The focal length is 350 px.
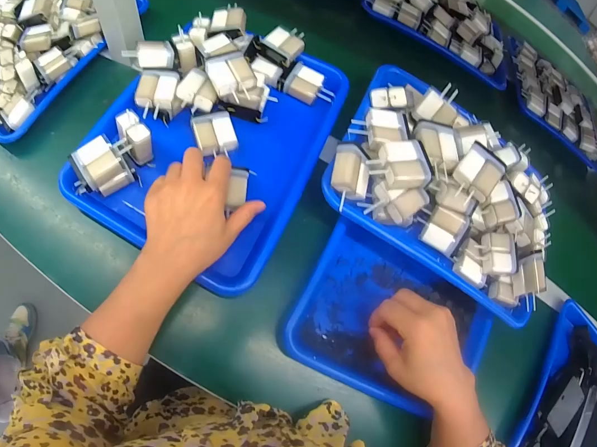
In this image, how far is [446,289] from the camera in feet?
1.335

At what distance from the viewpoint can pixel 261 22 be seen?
2.178ft

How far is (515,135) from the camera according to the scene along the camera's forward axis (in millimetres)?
682

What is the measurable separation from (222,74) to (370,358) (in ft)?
1.171

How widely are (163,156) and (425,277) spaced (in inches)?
13.74

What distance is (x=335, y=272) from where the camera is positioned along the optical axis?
38.3 centimetres

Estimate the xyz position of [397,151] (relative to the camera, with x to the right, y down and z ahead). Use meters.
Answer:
(0.102, -0.069, 0.332)

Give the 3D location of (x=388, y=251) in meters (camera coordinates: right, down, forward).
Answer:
(0.110, 0.035, 0.405)

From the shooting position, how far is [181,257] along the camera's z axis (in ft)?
0.914

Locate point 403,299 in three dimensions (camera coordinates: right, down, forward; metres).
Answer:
(0.102, 0.072, 0.313)

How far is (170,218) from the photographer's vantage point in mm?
285

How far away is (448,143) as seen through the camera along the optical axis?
0.354 meters

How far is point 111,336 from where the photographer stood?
260 millimetres

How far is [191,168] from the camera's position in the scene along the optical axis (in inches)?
12.26

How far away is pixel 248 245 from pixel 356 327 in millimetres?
151
